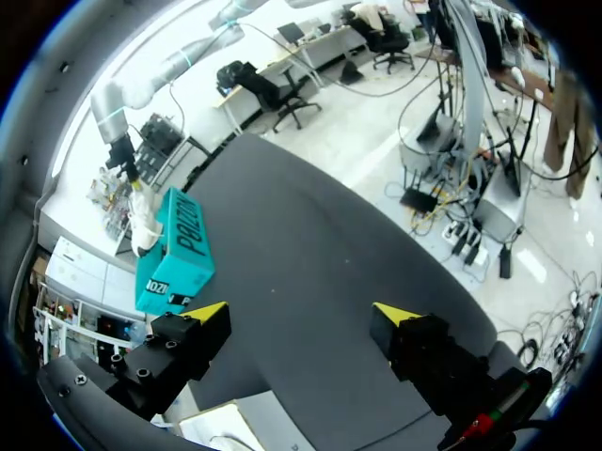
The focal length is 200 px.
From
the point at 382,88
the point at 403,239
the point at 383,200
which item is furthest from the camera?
the point at 382,88

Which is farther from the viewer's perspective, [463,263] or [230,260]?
[463,263]

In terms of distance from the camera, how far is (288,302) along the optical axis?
376mm

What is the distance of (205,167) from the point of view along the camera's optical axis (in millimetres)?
2954

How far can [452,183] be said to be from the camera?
0.863 metres

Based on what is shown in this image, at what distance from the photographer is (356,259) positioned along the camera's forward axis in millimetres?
349

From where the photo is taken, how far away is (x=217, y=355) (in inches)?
15.54

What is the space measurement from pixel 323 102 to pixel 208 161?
2039 millimetres

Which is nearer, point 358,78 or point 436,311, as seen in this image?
point 436,311

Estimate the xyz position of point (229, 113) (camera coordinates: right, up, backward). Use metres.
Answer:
(-0.947, 1.552, -2.171)

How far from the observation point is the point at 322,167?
5.321 feet

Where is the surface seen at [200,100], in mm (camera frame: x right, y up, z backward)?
(-1520, 1970, -2231)

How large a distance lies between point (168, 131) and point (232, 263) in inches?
100.69

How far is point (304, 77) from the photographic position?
2.733 meters

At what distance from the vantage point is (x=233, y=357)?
37.2 cm

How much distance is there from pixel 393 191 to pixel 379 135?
0.707 metres

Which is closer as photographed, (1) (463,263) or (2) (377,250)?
(2) (377,250)

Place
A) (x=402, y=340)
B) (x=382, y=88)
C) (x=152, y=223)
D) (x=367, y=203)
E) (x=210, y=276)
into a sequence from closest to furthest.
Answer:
(x=402, y=340) < (x=367, y=203) < (x=152, y=223) < (x=210, y=276) < (x=382, y=88)

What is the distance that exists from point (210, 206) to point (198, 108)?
2.660 metres

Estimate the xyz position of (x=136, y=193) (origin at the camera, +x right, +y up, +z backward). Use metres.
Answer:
(-0.484, 0.110, -0.427)

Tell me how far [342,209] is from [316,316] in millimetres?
222

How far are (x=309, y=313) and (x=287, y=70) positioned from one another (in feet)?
7.181

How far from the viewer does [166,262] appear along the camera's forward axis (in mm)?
407
